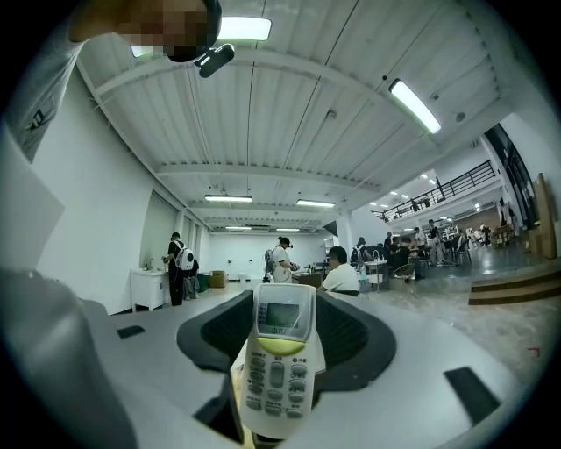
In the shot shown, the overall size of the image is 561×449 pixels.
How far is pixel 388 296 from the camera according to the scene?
92.20 inches

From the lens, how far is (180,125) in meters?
1.389

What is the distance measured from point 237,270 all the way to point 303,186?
3782mm

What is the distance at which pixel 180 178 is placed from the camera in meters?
2.598

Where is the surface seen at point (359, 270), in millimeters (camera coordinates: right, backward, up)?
(1329, -2051, -762)

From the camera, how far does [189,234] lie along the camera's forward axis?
4.301 m

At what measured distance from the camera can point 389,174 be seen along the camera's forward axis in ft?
8.840

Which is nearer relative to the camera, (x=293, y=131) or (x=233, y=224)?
(x=293, y=131)

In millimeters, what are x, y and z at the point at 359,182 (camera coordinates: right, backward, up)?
(2011, -3101, 1145)

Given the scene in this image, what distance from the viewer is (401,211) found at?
3.669 metres

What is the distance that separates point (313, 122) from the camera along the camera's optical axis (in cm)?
161.0

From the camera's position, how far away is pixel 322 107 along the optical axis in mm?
1370

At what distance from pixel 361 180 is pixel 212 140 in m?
3.448

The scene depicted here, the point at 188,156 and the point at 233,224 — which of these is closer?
the point at 188,156

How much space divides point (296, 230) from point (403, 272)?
146.72 inches

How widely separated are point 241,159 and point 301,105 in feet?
4.717
